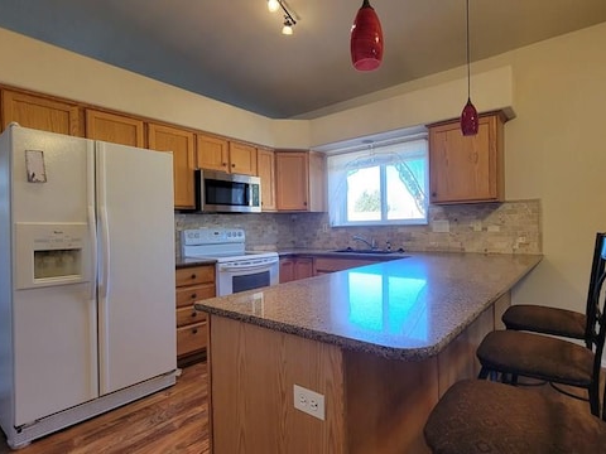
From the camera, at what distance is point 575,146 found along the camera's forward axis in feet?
8.39

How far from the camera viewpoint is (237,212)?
144 inches

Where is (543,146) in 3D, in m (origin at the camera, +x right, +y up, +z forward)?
(2.02, 0.67, 2.70)

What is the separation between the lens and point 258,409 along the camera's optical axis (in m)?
1.06

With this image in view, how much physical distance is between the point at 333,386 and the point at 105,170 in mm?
2073

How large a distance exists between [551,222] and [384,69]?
207cm

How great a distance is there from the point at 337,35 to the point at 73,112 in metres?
2.10

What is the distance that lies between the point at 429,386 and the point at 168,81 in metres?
3.63

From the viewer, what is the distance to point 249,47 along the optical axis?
9.82 feet

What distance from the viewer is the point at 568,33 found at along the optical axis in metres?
2.57

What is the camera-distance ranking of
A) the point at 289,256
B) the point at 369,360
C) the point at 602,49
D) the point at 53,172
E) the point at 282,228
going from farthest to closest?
the point at 282,228
the point at 289,256
the point at 602,49
the point at 53,172
the point at 369,360

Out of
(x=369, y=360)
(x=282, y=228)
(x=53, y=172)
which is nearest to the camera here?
(x=369, y=360)

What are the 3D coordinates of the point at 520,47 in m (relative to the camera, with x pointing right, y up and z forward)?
(1.88, 1.55, 2.79)

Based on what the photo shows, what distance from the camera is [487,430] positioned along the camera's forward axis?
2.71 feet

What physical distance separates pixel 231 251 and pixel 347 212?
4.76ft

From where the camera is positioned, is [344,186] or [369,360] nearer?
[369,360]

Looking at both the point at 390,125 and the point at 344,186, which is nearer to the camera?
the point at 390,125

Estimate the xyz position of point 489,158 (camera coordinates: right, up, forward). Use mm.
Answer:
(1584, 583, 2765)

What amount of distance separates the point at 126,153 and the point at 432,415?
92.4 inches

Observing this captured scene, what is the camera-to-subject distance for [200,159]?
3.40 metres

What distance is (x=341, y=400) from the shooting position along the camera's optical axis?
0.86 m

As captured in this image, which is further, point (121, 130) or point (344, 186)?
point (344, 186)

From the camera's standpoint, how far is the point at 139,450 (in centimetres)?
185
